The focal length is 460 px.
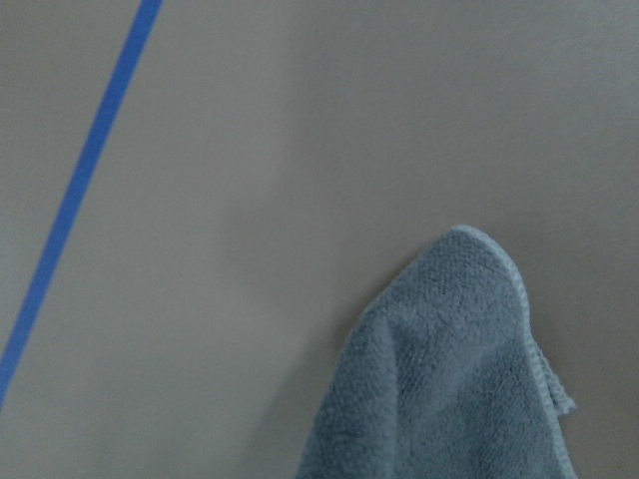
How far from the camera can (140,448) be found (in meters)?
0.23

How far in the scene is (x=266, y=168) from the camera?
20.8 centimetres

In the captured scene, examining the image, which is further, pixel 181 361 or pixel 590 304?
pixel 181 361

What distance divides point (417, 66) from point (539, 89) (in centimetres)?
4.9

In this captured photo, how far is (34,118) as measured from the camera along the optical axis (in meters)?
0.23

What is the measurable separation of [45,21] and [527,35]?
0.733 feet

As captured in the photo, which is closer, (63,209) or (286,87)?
(286,87)

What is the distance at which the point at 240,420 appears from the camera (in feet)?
0.72

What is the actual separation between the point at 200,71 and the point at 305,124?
0.182ft

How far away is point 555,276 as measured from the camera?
0.611ft

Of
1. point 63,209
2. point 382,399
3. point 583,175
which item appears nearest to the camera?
point 382,399

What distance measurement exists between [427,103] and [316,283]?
0.298 feet

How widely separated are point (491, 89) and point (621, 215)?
0.07m

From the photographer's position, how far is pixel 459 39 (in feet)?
0.62

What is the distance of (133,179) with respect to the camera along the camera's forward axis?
222mm

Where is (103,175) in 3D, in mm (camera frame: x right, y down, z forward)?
(-106, -31, 225)

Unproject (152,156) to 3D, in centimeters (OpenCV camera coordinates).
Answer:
(-8.0, -3.9, 21.9)

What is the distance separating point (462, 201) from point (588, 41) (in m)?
0.08

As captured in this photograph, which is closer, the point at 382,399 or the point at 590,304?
the point at 382,399

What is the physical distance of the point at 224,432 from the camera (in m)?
0.22

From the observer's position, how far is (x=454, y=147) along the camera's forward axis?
0.19 metres

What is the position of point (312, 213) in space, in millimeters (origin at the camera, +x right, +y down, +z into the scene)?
(-4, -11, 205)

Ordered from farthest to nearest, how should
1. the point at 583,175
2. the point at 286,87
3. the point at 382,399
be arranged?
the point at 286,87
the point at 583,175
the point at 382,399
